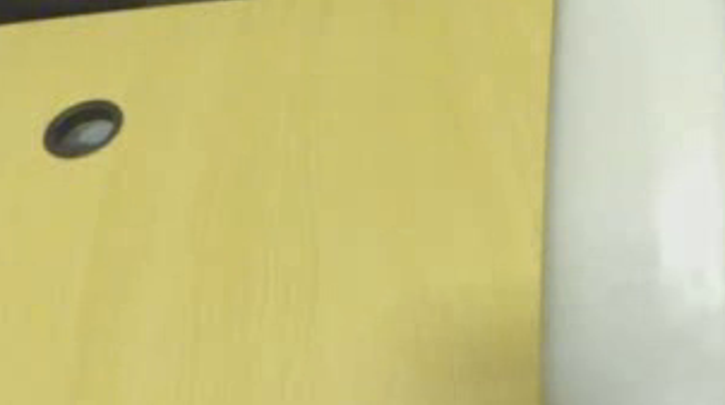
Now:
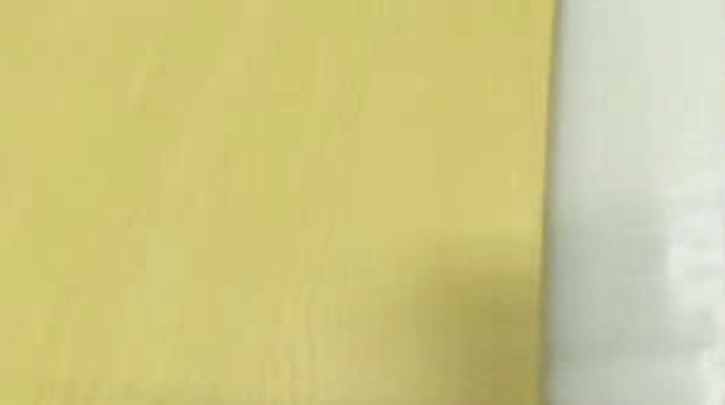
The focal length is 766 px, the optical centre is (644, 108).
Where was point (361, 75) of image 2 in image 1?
[305, 292]
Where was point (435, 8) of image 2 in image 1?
[370, 187]
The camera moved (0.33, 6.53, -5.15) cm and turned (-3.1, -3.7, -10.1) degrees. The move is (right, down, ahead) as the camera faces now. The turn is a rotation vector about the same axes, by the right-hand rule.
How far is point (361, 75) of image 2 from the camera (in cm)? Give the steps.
Same point in image 1: (305, 292)
Lens distortion: too large to triangulate
Depth by eye ~ 35.5 cm
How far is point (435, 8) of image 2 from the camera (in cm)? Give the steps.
Same point in image 1: (370, 187)
Lens distortion: too large to triangulate
Depth by eye ~ 40.8 cm
